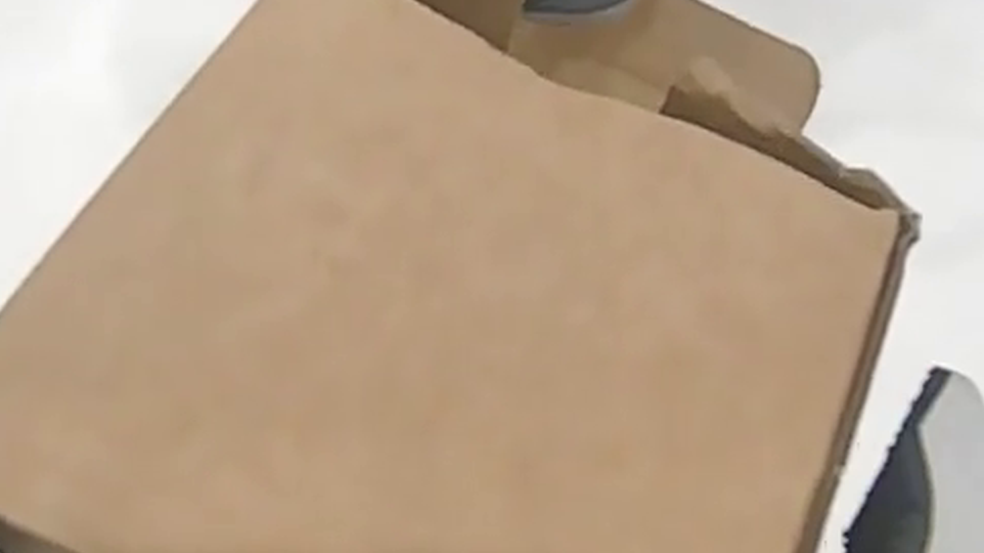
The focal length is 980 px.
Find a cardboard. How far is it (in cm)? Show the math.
Position in the image: (432, 398)
Edges: (121, 163), (813, 549)
Size in the image = sqrt((813 - 121)**2 + (549 - 163)**2) = 792 px
Actual size ~ 8.3 cm
Distance = focal length * actual size / size in the image = 980 * 8.3 / 792 = 10.3 cm
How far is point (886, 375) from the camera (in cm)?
19.8
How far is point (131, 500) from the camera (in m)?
0.091
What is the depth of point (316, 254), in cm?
10.5
